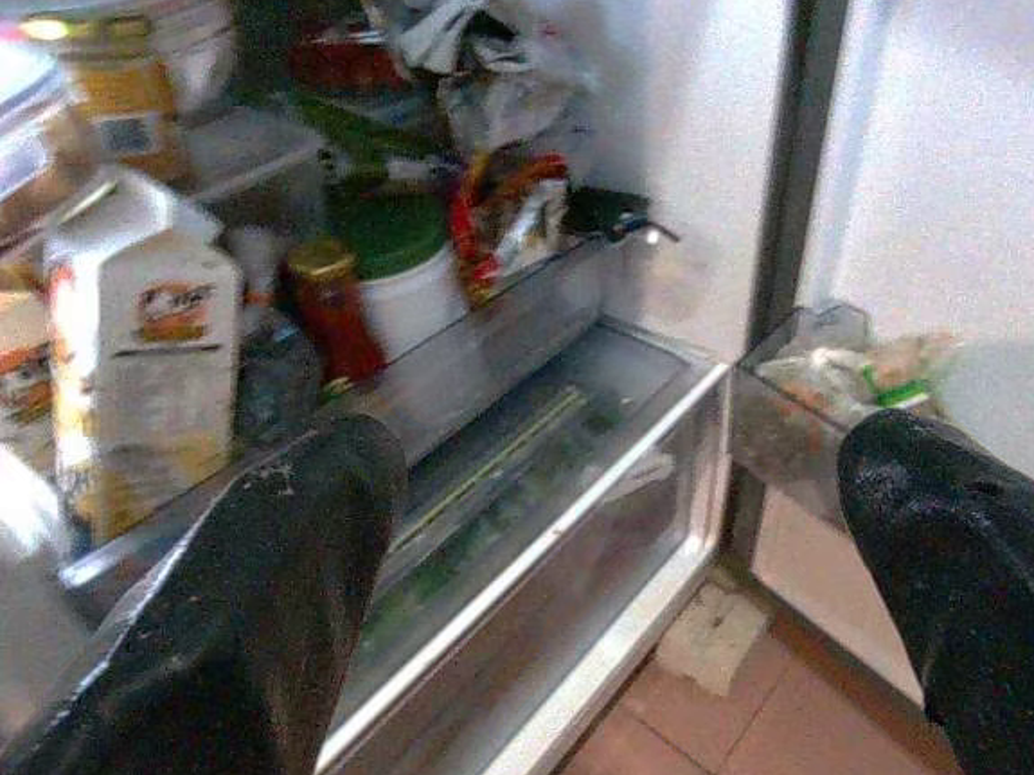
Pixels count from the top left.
camera proximity the milk carton at (133, 371) vs the low door bin at (829, 378): The milk carton.
Distance (the low door bin at (829, 378), the red jar at (333, 315)): 0.33 m.
